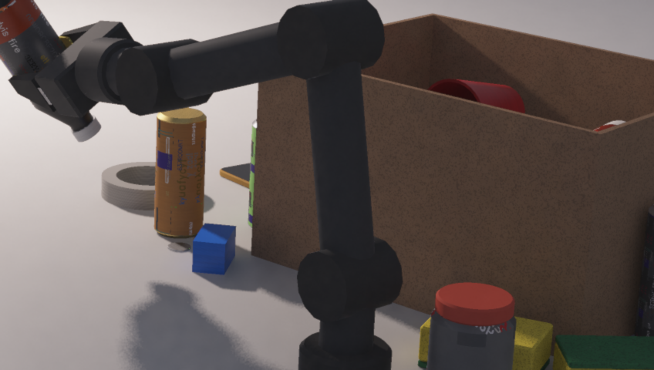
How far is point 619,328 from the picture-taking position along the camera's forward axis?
1.692m

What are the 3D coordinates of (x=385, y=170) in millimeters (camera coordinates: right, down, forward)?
(57, -14, 1738)

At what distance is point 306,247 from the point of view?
1824 millimetres

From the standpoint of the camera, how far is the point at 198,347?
1.632m

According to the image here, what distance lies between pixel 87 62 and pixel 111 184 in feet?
1.126

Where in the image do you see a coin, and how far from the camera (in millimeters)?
(179, 247), 1883 millimeters

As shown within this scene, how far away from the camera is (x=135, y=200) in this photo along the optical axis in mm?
1997

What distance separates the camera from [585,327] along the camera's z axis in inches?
64.48

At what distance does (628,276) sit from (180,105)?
0.451m

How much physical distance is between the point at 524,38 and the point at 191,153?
0.388m

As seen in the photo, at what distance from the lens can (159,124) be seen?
1.885 metres

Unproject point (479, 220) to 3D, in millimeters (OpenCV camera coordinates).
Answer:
(143, 34, 1678)

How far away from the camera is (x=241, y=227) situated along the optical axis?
1960 mm

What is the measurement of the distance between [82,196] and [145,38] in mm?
810

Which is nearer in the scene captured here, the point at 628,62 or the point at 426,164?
the point at 426,164

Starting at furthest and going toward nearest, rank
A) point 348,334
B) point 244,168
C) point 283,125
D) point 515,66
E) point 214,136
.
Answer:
point 214,136 > point 244,168 > point 515,66 > point 283,125 > point 348,334

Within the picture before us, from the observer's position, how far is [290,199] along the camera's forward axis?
1.825m

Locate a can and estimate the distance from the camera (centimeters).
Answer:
(180, 173), 188.8 centimeters

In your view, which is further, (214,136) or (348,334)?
(214,136)
